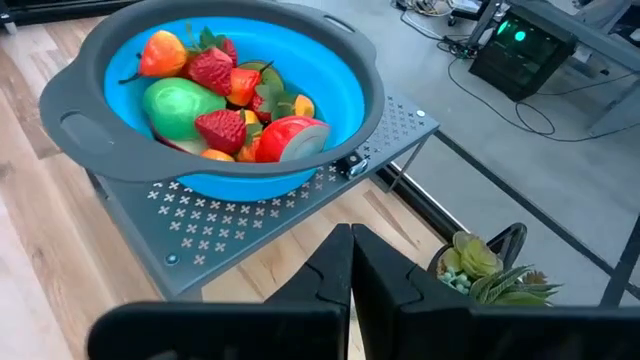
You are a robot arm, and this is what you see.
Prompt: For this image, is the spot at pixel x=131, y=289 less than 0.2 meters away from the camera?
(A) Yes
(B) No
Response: B

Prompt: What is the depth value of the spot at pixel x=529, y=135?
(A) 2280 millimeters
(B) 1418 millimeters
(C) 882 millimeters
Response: A

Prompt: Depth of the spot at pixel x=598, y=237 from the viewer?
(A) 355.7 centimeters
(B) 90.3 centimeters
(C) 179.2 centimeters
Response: C

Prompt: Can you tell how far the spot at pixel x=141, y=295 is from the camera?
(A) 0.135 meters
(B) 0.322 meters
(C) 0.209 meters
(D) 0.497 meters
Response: B

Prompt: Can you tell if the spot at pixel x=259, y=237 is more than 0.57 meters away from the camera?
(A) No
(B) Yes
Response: A

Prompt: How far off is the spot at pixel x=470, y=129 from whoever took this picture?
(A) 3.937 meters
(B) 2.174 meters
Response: B

